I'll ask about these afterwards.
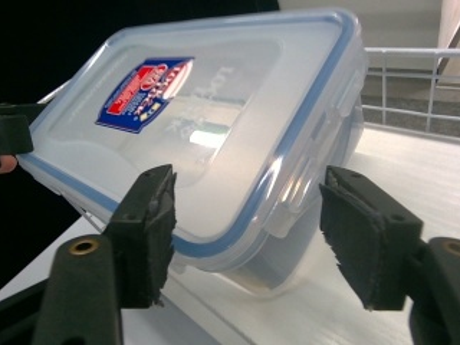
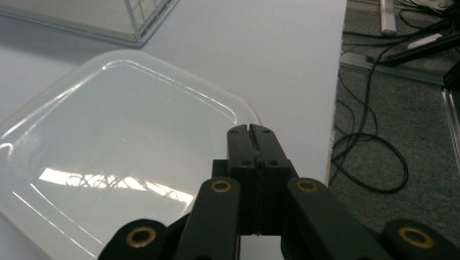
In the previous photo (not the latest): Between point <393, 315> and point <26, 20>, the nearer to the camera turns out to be point <393, 315>.
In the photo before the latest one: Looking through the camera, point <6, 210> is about 116.0 cm away.
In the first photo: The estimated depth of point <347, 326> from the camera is 29.5 cm.
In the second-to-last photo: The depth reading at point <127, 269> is 6.5 cm.
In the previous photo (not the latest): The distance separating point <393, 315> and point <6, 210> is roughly 132.6 cm.
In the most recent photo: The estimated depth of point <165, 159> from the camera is 19.3 cm.
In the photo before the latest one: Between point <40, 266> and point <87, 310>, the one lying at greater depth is point <40, 266>.
